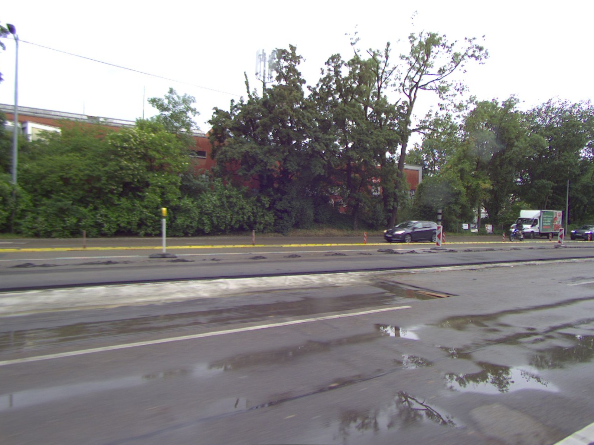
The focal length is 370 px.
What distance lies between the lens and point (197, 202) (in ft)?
75.4

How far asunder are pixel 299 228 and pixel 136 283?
2000 centimetres

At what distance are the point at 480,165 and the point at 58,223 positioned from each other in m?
44.6

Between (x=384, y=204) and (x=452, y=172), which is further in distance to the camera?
(x=452, y=172)

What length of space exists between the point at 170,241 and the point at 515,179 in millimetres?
50701

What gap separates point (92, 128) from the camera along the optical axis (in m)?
22.7

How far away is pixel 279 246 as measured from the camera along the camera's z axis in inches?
642

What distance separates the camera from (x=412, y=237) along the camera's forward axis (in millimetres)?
24432

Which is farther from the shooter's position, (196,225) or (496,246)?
(196,225)

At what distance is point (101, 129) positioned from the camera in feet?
78.0

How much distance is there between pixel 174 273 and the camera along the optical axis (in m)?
8.45

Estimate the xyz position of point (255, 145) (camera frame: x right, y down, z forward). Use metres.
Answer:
(-2.69, -4.84, 23.93)

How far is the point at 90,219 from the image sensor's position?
1991cm

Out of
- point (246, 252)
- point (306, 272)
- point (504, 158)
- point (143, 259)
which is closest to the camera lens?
point (306, 272)

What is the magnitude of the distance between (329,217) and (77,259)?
22.4m

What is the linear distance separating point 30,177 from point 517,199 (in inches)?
1809

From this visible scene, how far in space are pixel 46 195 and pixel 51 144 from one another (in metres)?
3.41

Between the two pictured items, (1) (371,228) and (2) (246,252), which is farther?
(1) (371,228)

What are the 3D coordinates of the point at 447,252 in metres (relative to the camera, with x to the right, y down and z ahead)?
(6.54, 1.25, 15.87)

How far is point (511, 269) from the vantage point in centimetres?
1175

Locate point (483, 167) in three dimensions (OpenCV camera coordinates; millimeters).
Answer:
(20259, -5820, 39994)

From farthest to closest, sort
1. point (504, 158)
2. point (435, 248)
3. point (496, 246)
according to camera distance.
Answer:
point (504, 158), point (496, 246), point (435, 248)

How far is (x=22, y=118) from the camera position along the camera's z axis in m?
24.5
